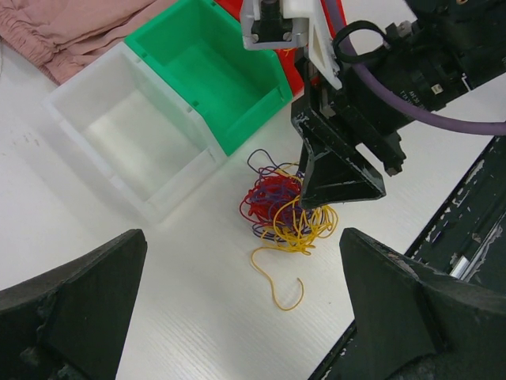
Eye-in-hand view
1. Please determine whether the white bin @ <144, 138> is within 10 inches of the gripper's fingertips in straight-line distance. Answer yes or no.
no
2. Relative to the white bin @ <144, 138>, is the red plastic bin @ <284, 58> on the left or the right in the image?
right
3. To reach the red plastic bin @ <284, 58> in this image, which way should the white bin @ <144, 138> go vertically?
up
